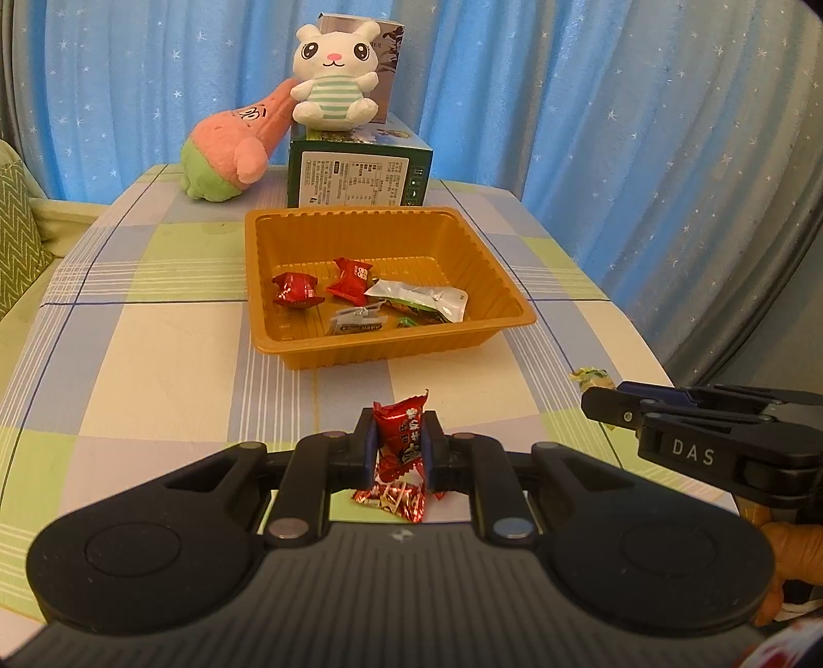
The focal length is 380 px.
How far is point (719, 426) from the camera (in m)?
0.106
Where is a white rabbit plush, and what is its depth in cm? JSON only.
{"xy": [335, 66], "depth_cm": 43.5}
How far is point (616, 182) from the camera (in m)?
0.778
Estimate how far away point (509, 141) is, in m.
0.762
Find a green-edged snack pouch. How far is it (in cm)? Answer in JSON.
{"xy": [444, 304], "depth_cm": 41.3}
